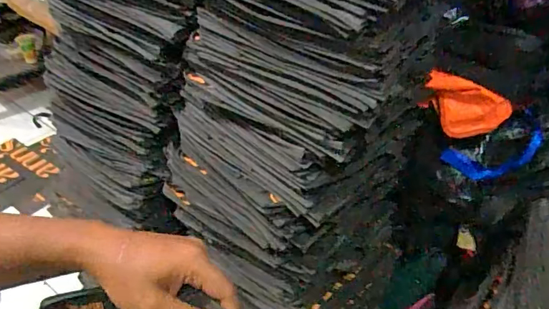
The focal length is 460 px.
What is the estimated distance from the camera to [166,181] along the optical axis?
2.689 feet

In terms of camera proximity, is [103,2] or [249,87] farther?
[103,2]

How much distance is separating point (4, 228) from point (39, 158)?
4.644 feet

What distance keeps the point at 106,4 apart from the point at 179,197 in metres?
0.34

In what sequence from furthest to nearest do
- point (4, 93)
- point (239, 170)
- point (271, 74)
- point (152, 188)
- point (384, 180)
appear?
1. point (4, 93)
2. point (152, 188)
3. point (384, 180)
4. point (239, 170)
5. point (271, 74)

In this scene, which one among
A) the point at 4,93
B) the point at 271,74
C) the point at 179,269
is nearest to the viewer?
the point at 179,269

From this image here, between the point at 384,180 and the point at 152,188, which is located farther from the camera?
the point at 152,188

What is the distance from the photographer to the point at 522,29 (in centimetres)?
73.9

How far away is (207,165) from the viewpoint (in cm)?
73.5

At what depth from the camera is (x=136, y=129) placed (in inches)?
31.95

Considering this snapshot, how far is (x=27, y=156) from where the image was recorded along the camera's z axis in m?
1.64

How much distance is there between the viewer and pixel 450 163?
91.0 centimetres

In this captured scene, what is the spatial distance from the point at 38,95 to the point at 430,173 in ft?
5.30

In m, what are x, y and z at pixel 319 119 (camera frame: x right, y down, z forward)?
(0.057, -0.044, 0.581)

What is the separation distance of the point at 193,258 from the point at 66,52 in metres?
0.63

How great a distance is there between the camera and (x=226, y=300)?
361 millimetres

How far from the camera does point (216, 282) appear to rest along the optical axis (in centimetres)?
36.3

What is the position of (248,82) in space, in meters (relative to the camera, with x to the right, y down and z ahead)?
(-0.036, -0.099, 0.628)

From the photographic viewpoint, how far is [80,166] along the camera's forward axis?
925 millimetres

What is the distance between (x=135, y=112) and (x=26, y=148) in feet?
3.60

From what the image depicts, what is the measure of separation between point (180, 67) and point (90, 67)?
0.23m

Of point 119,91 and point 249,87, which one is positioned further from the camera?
point 119,91

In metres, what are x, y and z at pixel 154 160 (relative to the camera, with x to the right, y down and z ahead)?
(-0.215, 0.011, 0.818)
